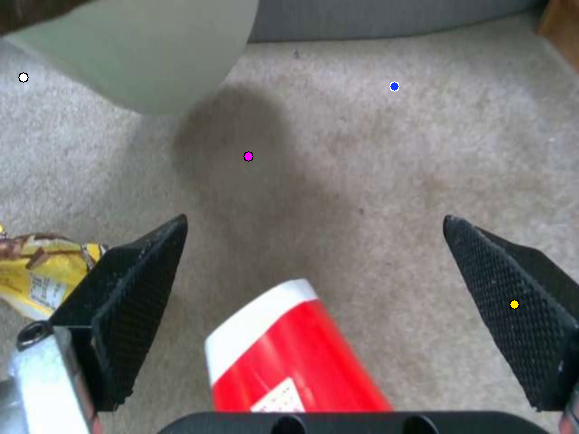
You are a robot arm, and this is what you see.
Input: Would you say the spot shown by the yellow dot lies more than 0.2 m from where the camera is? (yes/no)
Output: no
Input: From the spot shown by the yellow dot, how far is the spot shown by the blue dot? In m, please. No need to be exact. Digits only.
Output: 0.43
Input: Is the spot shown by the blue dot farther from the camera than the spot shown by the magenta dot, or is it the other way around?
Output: spot shown by the blue dot
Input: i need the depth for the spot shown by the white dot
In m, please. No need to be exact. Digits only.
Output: 0.44
